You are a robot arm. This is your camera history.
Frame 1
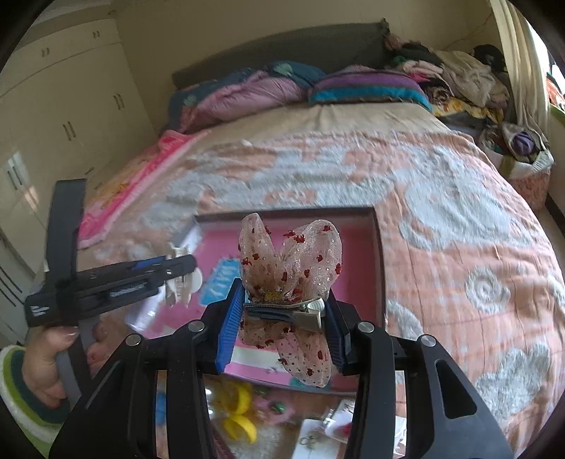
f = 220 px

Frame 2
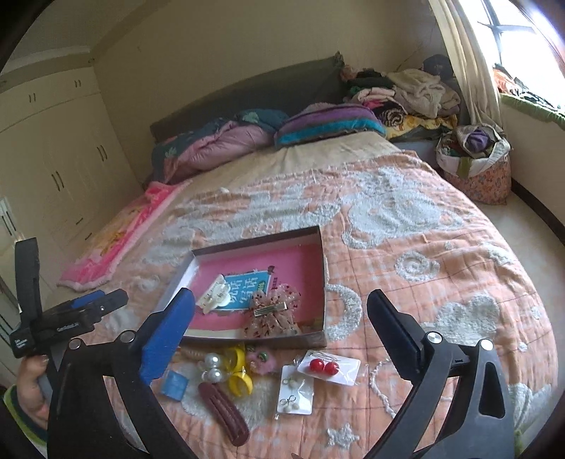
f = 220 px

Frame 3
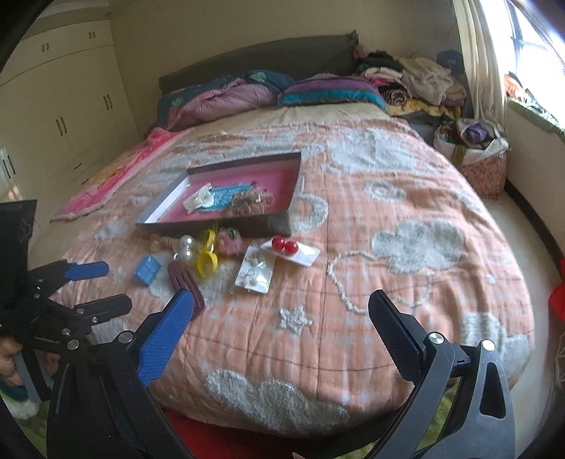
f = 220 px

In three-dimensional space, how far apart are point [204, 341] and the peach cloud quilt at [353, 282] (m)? Roughly 0.183 m
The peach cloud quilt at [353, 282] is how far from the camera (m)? Roughly 0.234 m
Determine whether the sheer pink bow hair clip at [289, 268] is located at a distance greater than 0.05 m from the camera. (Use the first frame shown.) Yes
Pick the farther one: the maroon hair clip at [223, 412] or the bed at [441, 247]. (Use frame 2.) The bed
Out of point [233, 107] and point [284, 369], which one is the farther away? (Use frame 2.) Point [233, 107]
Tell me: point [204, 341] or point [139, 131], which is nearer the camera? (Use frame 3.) Point [204, 341]
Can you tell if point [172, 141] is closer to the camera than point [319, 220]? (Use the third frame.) No
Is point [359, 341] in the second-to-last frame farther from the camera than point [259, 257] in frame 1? Yes
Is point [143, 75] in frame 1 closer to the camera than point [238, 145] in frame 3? No
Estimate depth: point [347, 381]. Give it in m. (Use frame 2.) Roughly 0.191 m
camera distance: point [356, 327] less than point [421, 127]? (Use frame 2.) Yes
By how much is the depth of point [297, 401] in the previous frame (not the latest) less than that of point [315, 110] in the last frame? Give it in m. 0.800 m
